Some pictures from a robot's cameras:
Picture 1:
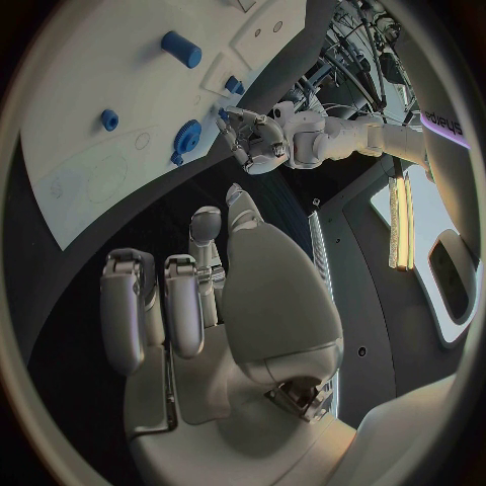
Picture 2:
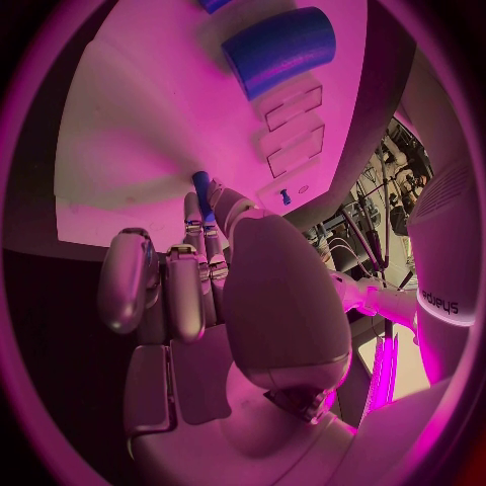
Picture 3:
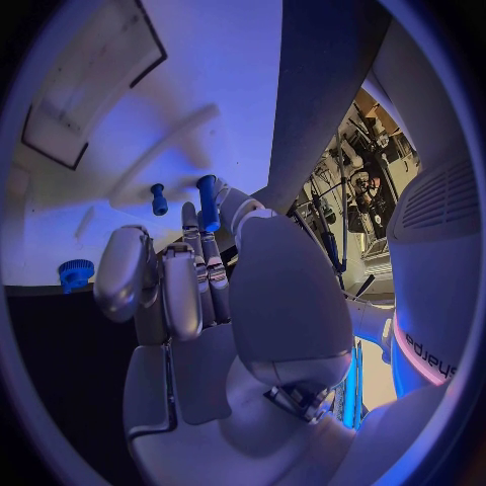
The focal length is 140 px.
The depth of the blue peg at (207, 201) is 12.2 centimetres.
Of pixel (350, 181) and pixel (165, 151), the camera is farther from pixel (350, 181).
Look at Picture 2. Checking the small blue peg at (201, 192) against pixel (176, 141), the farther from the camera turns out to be the small blue peg at (201, 192).
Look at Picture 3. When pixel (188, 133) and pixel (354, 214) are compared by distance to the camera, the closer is pixel (188, 133).
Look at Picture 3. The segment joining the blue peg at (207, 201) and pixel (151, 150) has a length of 6.0 centimetres.
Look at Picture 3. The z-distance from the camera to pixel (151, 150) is 7.7 centimetres.
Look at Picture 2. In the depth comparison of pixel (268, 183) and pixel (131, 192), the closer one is pixel (131, 192).
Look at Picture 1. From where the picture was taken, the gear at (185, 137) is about 20.3 centimetres away.
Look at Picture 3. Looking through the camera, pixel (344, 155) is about 163.8 centimetres away.
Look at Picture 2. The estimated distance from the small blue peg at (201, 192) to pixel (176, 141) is 4.5 centimetres.
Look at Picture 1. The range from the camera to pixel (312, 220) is 272.1 centimetres.
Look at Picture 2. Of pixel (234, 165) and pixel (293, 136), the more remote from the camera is pixel (234, 165).
